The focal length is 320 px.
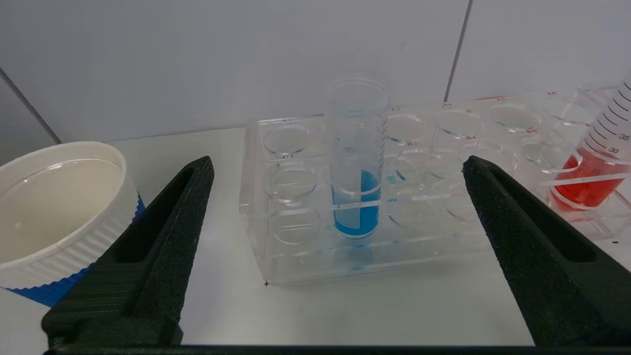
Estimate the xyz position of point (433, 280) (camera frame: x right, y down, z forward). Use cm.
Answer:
(8.5, 7.4, 22.2)

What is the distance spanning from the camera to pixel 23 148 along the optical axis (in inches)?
13.55

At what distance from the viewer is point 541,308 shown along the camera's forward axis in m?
0.08

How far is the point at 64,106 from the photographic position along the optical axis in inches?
12.20

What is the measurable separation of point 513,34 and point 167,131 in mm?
366

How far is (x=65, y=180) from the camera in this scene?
196 mm

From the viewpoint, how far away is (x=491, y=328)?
197 millimetres

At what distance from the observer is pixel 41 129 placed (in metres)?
0.33

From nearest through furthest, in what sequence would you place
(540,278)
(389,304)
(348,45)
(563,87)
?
(540,278) < (389,304) < (348,45) < (563,87)

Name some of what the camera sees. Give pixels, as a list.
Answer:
- blue tube [356, 158]

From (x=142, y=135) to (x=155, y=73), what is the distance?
0.263 ft

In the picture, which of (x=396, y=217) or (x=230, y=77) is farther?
(x=230, y=77)

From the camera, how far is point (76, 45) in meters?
0.27

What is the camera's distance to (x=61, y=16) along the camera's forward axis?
0.833 feet

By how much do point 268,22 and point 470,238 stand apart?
24.1cm

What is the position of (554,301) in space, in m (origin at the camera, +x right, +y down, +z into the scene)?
(0.056, 0.029, 0.073)

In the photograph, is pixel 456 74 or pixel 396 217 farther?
pixel 456 74

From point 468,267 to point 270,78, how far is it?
23.4 centimetres
